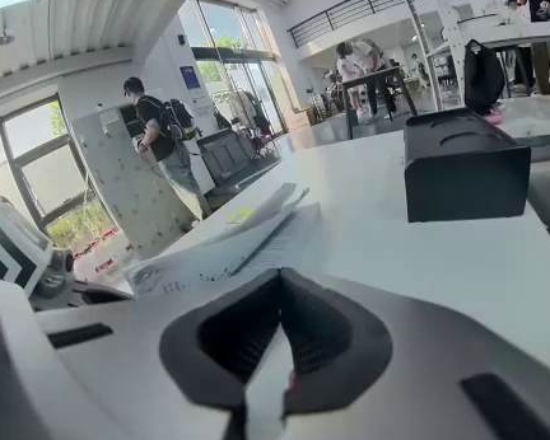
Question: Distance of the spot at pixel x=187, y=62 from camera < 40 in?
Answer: no

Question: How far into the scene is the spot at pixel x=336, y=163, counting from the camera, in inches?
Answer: ~18.7 in

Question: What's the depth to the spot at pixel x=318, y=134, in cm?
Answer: ~336.3 cm

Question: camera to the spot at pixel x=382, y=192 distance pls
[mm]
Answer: ~284 mm

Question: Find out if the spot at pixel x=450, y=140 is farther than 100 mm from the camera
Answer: yes

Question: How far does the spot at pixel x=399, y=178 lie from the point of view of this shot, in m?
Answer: ~0.294 m

